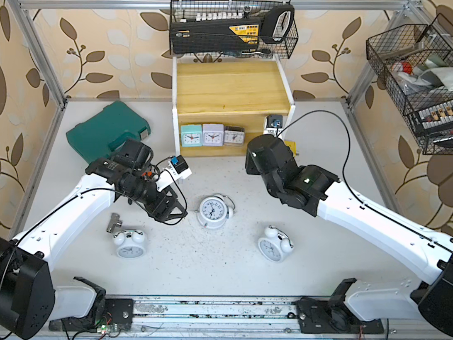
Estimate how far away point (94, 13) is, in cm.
98.5
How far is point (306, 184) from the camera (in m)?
0.546
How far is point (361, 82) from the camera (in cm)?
117.4
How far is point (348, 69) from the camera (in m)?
1.149
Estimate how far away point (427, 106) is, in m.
0.734
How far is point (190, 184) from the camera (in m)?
0.992
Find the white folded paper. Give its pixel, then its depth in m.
(451, 79), 0.648 m
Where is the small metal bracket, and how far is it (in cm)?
(114, 226), 89.5 cm
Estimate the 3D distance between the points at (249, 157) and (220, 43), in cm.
34.6
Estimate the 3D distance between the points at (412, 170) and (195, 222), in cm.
69.3
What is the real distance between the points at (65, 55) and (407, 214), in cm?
127.1
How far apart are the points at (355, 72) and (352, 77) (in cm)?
2.1
